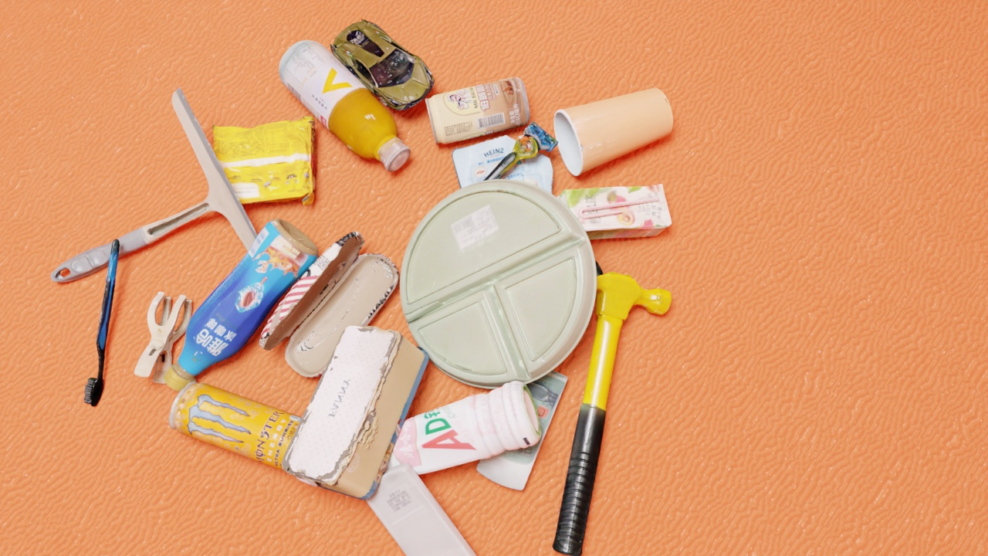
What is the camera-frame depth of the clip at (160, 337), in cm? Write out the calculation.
Opposite edges: (184, 295), (153, 381)
Real span across the view ≈ 10.2 cm
Span in the image = √((184 - 153)² + (381 - 295)²) = 91 px
Focal length ≈ 710 px
Distance from the camera = focal length · real span / span in the image = 710 · 10.2 / 91 = 79.6 cm
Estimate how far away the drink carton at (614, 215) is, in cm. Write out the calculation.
Opposite edges: (559, 198), (664, 192)
Real span across the view ≈ 11.9 cm
Span in the image = √((664 - 559)² + (198 - 192)²) = 105 px
Distance from the camera = focal length · real span / span in the image = 710 · 11.9 / 105 = 80.5 cm
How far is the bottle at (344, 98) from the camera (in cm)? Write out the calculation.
Opposite edges: (287, 49), (403, 165)
Real span across the view ≈ 19.5 cm
Span in the image = √((403 - 287)² + (165 - 49)²) = 164 px
Distance from the camera = focal length · real span / span in the image = 710 · 19.5 / 164 = 84.4 cm
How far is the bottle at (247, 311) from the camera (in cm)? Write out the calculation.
Opposite edges: (300, 230), (170, 387)
Real span across the view ≈ 22.3 cm
Span in the image = √((300 - 170)² + (387 - 230)²) = 204 px
Distance from the camera = focal length · real span / span in the image = 710 · 22.3 / 204 = 77.6 cm
